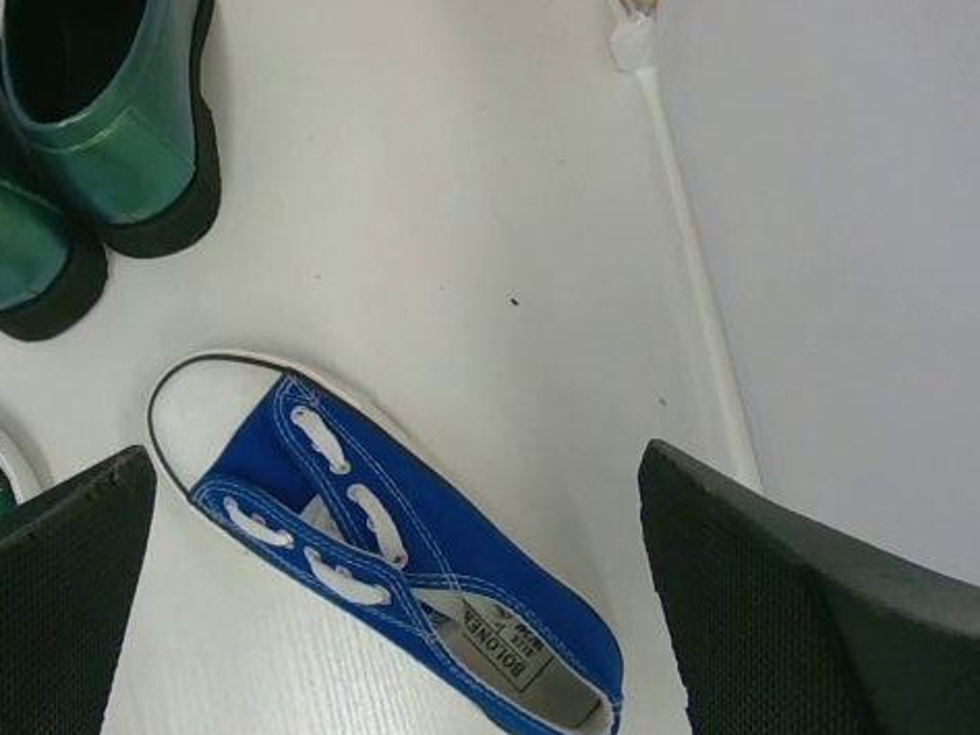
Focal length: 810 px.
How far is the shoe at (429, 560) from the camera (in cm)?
34.9
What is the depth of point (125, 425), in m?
0.420
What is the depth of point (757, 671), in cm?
9.9
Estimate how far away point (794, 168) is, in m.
0.292
